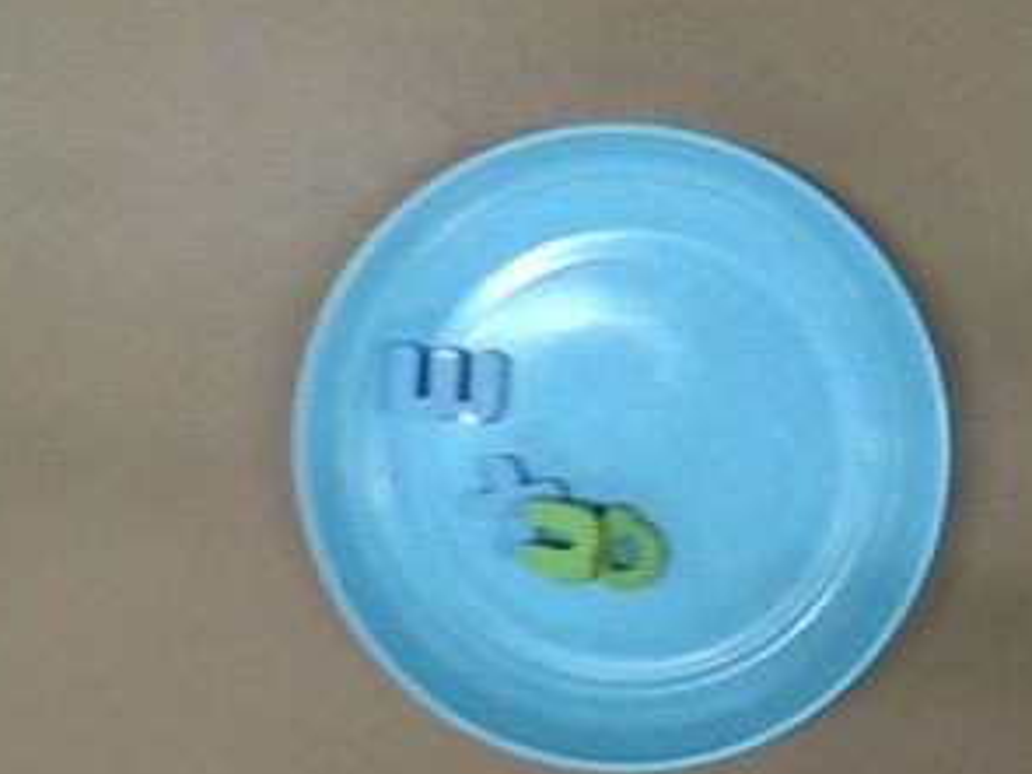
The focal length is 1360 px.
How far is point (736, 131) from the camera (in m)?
0.419
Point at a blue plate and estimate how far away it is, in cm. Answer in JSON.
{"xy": [620, 313], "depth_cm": 42.7}
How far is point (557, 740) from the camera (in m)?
0.431
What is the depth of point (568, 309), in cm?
43.0
